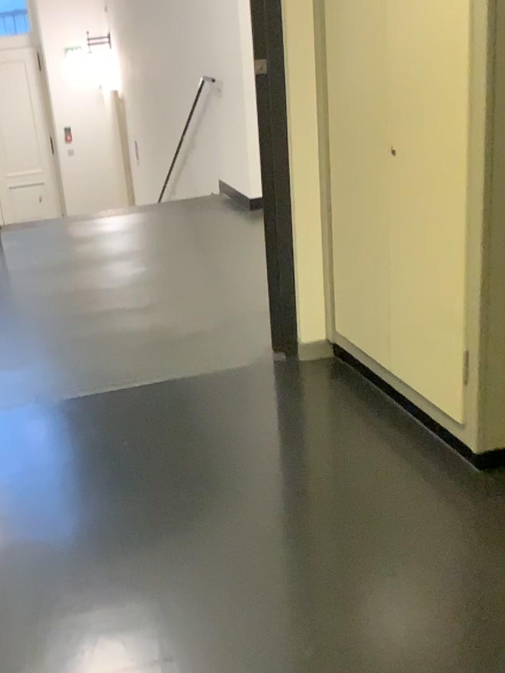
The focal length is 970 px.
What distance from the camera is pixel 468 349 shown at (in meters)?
2.93

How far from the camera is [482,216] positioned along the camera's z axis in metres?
2.80

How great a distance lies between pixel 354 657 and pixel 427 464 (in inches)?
42.2

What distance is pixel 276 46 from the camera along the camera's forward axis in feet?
12.7

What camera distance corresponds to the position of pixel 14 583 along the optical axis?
8.80ft

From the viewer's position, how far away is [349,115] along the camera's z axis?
11.8ft

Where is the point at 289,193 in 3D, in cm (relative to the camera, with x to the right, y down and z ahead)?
(15, -57, 402)

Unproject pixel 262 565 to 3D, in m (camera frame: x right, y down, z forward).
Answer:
(0.03, 0.64, 2.69)

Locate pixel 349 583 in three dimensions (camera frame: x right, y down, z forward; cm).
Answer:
(26, 66, 258)

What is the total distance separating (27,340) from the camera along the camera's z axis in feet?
15.9

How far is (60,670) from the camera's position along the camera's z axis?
7.53ft

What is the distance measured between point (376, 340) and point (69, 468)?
4.07ft

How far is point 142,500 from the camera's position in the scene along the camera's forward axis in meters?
3.11

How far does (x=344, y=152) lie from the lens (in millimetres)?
3702
